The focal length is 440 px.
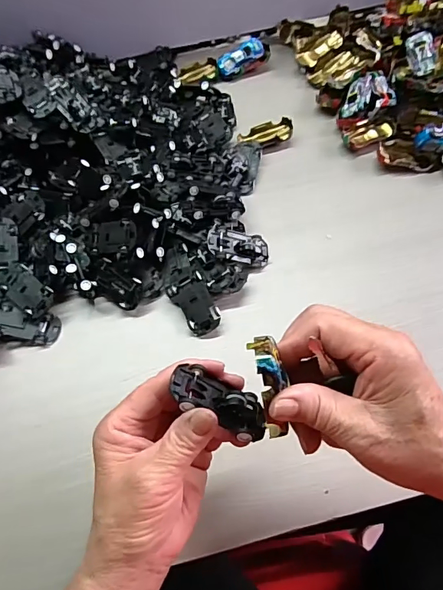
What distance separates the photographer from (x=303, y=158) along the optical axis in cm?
50.1

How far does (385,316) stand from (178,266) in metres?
0.200

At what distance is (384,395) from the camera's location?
0.709 feet

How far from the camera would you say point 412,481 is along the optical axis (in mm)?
213

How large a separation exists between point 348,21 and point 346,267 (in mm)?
377

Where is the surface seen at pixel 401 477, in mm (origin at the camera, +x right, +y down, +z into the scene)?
(90, 91, 213)

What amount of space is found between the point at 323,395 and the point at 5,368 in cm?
30.5

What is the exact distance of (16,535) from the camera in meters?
0.343

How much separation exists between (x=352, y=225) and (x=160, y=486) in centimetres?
32.9

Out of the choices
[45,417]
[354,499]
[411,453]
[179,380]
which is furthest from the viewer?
[45,417]

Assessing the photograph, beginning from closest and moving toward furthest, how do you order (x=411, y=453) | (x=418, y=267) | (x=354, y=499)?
1. (x=411, y=453)
2. (x=354, y=499)
3. (x=418, y=267)

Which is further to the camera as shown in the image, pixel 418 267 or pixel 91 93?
pixel 91 93

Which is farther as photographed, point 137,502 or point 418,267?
point 418,267

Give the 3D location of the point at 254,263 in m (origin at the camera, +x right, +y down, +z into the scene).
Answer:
(0.032, -0.031, 0.432)

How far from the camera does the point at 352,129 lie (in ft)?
1.672

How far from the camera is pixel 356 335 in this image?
223mm

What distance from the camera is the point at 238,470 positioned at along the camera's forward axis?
34.8 cm

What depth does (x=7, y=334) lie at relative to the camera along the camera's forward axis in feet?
1.320

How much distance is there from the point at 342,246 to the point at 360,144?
5.23 inches

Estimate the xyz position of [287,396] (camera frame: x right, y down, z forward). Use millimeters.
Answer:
(34, 52, 222)

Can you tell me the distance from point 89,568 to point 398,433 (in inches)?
7.18

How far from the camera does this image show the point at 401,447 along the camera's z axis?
21.0 cm

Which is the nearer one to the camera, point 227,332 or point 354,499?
point 354,499
